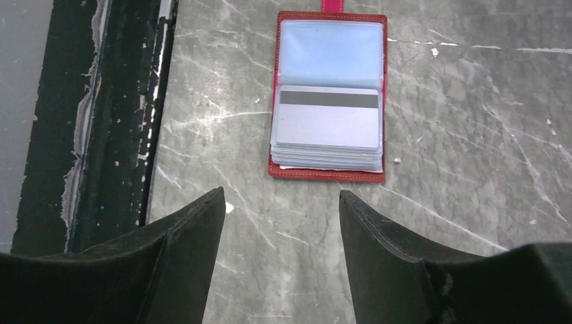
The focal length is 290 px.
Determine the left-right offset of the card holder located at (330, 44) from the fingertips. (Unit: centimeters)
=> right: 4
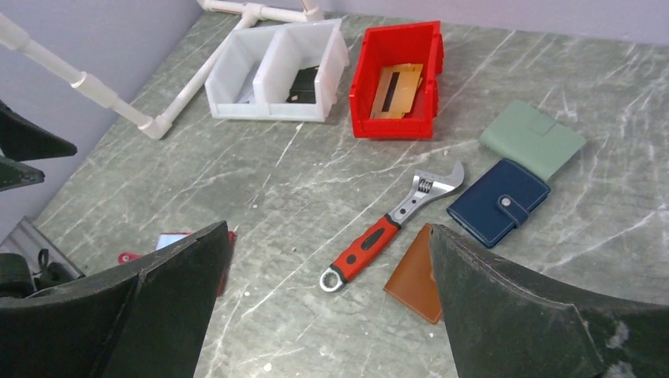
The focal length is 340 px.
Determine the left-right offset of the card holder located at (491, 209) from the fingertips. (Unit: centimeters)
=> right: 19
